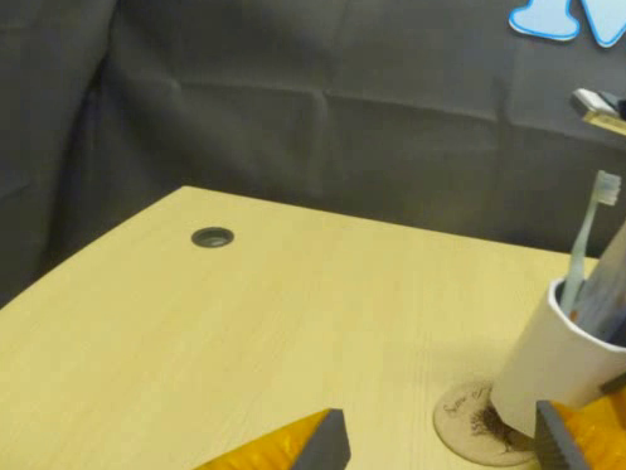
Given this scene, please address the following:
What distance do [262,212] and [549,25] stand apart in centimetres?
60.7

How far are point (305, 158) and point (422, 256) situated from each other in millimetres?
367

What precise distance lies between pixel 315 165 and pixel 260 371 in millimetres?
542

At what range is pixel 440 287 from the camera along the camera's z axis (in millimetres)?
428

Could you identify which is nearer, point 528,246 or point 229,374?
point 229,374

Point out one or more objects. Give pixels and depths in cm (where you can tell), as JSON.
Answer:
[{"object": "toothbrush", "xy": [577, 271]}, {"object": "white cup", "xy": [554, 359], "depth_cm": 17.4}, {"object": "round cork coaster", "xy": [471, 426], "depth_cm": 24.0}, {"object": "wooden desk", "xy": [205, 335], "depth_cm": 33.0}]

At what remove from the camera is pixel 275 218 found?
1.894 feet

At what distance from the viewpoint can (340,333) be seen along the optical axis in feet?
1.132

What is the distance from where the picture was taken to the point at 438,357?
0.317 m

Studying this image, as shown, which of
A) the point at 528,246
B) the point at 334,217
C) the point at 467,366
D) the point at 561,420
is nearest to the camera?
the point at 561,420

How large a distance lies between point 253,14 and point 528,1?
0.523 metres

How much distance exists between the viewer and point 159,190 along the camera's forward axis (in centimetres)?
91.0

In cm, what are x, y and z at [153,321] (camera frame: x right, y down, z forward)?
(-15.0, 8.6, 33.9)

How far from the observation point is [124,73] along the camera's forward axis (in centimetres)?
82.7

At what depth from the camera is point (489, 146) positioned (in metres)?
0.651

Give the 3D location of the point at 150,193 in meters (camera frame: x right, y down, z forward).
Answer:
(-0.403, -0.107, 0.921)

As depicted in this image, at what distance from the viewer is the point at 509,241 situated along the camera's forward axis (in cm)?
70.4

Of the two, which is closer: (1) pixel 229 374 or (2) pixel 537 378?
(2) pixel 537 378
